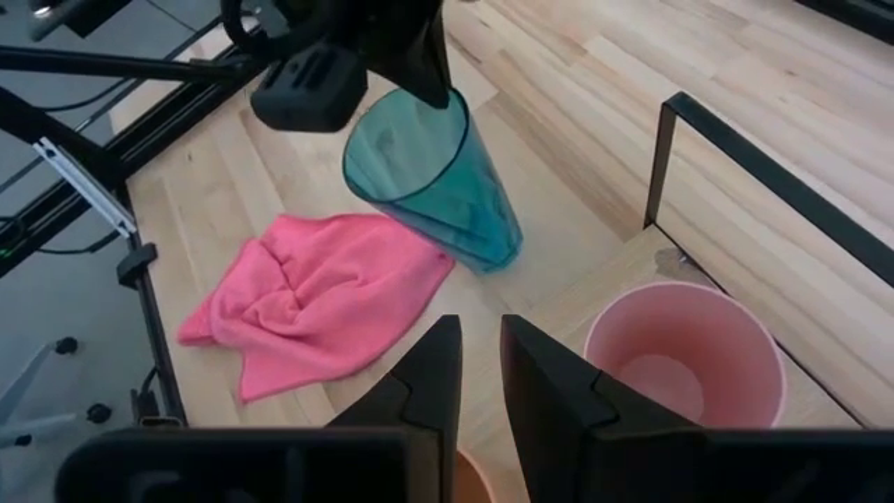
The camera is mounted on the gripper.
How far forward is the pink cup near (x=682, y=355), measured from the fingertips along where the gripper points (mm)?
roughly 152 mm
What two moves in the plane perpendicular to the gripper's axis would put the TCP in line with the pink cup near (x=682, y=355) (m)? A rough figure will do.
right 0.14 m, then down 0.10 m
